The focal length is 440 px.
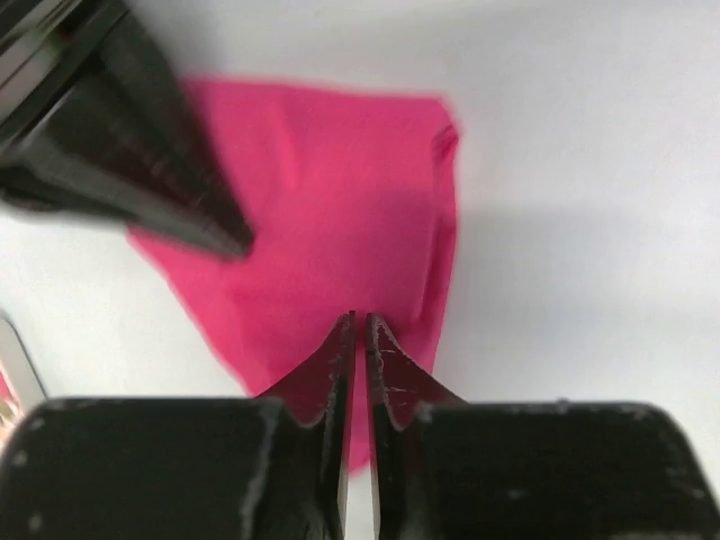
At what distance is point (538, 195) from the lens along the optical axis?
127 mm

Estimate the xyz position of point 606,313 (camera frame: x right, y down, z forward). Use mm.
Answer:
(72, 12, 129)

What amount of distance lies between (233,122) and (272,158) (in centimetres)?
2.0

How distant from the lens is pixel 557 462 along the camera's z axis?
3.1 cm

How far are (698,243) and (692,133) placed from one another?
29mm

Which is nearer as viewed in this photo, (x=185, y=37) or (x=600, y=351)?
(x=600, y=351)

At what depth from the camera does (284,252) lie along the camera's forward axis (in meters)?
0.16

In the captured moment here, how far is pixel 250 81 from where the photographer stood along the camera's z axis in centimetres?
15.3

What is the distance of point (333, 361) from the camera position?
102 millimetres

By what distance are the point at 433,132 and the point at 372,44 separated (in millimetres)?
34

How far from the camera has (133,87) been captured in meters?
0.12

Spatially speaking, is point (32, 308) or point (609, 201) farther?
point (32, 308)

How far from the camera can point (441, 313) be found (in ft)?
0.48

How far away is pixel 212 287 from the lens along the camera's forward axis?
185 mm

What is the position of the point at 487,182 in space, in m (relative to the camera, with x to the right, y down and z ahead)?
(0.037, -0.027, 0.132)

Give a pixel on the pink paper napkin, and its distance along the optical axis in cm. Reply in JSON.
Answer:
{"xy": [338, 214], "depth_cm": 15.1}

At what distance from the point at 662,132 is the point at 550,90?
0.03 metres

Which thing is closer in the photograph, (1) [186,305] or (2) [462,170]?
(2) [462,170]
